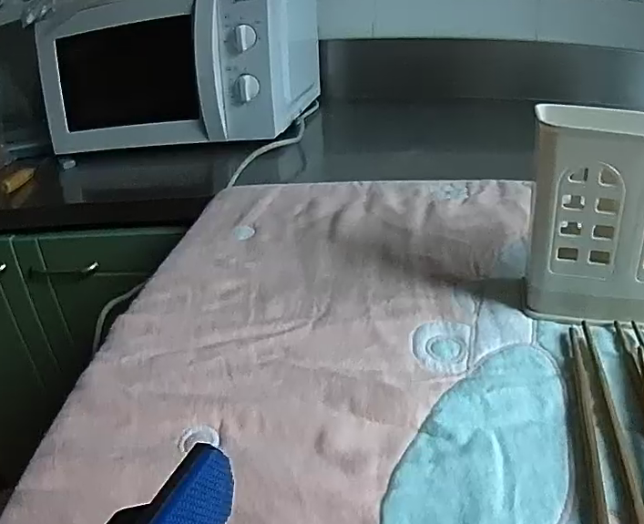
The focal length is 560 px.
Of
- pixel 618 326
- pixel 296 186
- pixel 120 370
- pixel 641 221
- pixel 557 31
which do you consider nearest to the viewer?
pixel 641 221

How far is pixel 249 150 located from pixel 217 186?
0.389ft

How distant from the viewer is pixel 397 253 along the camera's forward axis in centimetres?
47.9

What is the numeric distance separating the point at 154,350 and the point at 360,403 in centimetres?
16.0

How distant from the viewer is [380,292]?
42.8cm

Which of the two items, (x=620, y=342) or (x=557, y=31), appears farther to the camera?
(x=557, y=31)

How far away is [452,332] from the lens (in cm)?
37.6

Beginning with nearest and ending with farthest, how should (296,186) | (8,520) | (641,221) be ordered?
(8,520) → (641,221) → (296,186)

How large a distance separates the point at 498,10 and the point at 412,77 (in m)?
0.220

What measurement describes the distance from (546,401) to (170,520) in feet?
0.874

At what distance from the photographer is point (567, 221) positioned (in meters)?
0.339

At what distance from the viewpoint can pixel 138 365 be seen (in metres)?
0.377

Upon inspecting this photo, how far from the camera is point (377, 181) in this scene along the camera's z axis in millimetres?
639

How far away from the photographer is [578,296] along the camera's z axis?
1.182ft

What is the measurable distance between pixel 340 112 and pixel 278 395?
0.754 meters

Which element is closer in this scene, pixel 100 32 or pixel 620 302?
pixel 620 302

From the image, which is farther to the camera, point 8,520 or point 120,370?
point 120,370

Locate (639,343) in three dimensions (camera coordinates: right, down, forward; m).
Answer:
(0.210, 0.054, 0.329)

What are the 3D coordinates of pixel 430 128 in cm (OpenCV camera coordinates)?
(16.6, -21.4, 86.3)

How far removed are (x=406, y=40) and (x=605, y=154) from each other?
2.709 ft

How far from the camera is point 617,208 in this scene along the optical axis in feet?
1.055

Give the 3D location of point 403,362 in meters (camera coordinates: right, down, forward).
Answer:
(0.052, 0.064, 0.352)

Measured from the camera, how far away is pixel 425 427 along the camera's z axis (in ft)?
0.981
